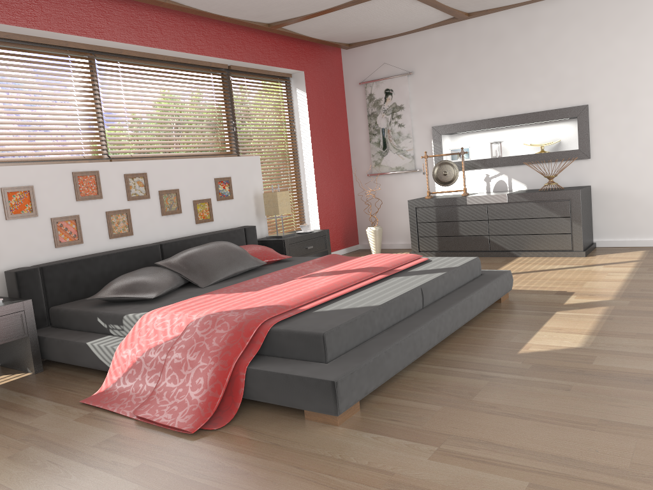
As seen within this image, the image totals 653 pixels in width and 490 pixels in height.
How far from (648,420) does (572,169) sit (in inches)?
159

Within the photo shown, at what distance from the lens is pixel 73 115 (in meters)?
4.17

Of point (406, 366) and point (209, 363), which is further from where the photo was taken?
point (406, 366)

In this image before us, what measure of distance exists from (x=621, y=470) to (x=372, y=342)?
1.11 m

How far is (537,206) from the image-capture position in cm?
524

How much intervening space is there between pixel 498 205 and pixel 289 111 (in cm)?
248

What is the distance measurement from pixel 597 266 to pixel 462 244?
1.39 metres

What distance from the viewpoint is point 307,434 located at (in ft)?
6.92

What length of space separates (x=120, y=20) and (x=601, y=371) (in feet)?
13.2

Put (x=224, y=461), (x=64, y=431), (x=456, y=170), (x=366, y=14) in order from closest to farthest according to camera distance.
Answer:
(x=224, y=461) → (x=64, y=431) → (x=366, y=14) → (x=456, y=170)

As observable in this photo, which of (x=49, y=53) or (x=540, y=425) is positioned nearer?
(x=540, y=425)

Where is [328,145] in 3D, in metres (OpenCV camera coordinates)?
(0.02, -1.15, 6.55)

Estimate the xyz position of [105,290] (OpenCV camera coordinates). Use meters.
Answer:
(-1.32, 0.27, 3.39)

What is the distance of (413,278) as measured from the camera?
3270mm

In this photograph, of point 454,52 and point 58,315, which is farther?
point 454,52

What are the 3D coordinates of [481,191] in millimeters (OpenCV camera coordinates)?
(1673, -580, 6092)

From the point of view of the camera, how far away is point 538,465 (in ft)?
5.71

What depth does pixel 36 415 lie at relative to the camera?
2565 mm

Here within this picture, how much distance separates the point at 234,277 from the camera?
12.9 feet

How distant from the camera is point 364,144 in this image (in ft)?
22.4

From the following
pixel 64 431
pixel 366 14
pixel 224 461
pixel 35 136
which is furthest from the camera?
pixel 366 14

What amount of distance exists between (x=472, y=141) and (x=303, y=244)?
242cm

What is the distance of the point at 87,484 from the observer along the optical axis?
1898mm
